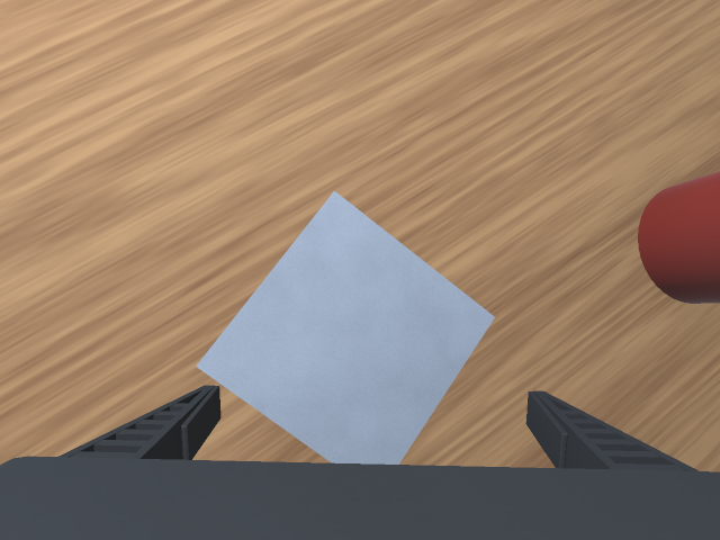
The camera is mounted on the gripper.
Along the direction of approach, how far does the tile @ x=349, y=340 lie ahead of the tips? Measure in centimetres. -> approximately 4.9 centimetres
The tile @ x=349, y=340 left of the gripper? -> yep
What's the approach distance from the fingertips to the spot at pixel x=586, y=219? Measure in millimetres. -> approximately 96 millimetres
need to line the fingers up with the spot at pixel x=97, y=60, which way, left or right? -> left
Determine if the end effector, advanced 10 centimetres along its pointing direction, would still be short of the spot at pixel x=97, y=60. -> nope
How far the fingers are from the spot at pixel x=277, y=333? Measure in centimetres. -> approximately 6.1 centimetres
